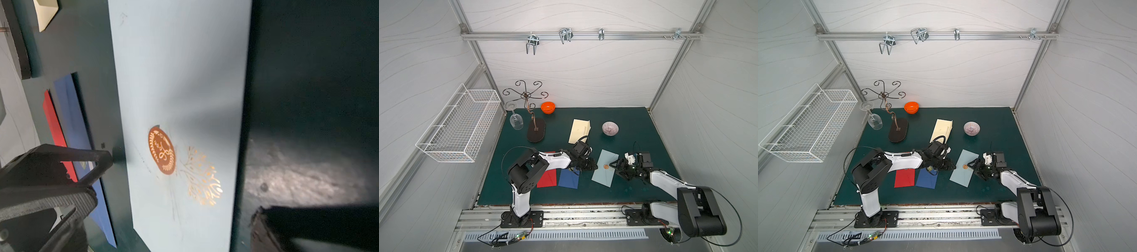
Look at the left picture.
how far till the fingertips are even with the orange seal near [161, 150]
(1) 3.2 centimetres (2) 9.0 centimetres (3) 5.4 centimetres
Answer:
(3) 5.4 centimetres
